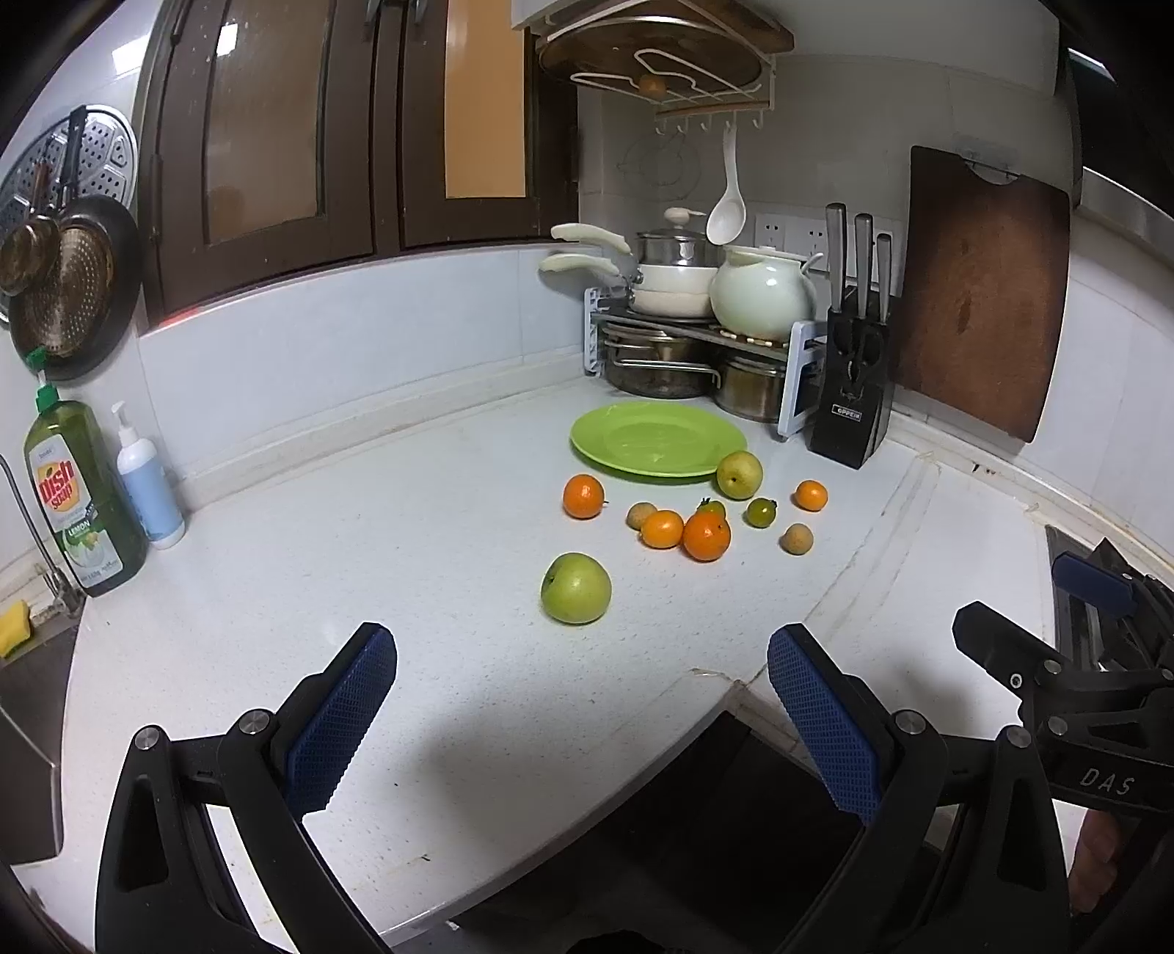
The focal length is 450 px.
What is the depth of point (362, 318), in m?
0.542
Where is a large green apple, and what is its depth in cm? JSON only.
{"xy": [577, 588], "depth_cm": 30.4}
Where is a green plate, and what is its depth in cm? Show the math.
Location: (639, 441)
Opposite edges: (569, 435), (747, 447)
Size in the image = √((747 - 569)² + (447 - 435)²) = 178 px
Real size ≈ 22.4 cm
Distance from the camera = focal length × real size / size in the image = 450 × 22.4 / 178 = 56.6 cm
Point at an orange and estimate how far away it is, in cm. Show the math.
Location: (584, 496)
Opposite edges: (583, 473), (583, 519)
Size in the image = 519 - 473 = 46 px
Real size ≈ 4.4 cm
Distance from the camera = focal length × real size / size in the image = 450 × 4.4 / 46 = 43.0 cm
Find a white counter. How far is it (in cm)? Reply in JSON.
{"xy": [382, 573], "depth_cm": 36.8}
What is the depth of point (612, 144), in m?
0.645
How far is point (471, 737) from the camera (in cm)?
24.0
